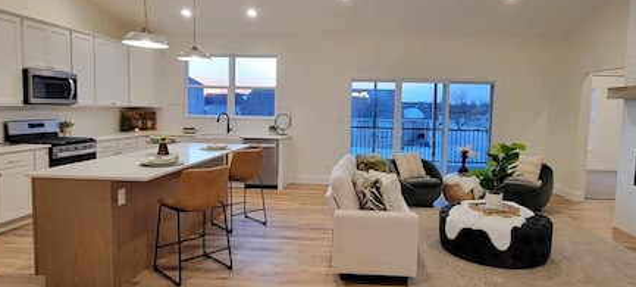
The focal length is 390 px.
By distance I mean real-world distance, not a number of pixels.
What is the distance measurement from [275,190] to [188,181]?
347 centimetres

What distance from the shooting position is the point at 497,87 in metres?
6.60

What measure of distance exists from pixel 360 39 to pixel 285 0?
1.56 m

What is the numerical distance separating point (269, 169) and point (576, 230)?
4.34 m

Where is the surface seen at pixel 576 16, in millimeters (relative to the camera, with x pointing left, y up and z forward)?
(-3874, 1891, 5706)

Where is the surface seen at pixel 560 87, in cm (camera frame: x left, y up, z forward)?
(-403, 93, 637)

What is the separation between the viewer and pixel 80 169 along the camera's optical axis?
9.85 ft

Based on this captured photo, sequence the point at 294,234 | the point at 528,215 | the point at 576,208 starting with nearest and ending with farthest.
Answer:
the point at 528,215, the point at 294,234, the point at 576,208

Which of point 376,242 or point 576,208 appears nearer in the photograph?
point 376,242

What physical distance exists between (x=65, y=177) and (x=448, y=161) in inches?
229

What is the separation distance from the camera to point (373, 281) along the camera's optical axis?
3.17 meters

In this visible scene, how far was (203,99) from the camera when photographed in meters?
7.24

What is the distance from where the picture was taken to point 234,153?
426cm

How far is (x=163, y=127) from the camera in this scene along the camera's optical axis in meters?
7.24

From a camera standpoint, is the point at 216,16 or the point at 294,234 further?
the point at 216,16

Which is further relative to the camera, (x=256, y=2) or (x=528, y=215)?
(x=256, y=2)

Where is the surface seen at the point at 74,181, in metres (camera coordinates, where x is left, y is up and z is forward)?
(1.74, -0.27, 2.90)

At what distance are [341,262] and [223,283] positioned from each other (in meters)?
0.93

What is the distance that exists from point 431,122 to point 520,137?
1.52 metres

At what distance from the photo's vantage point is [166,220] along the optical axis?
3806 millimetres

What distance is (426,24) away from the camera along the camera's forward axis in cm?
620

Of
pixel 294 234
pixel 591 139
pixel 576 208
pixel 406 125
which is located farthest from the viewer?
pixel 591 139

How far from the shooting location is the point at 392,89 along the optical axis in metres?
6.89
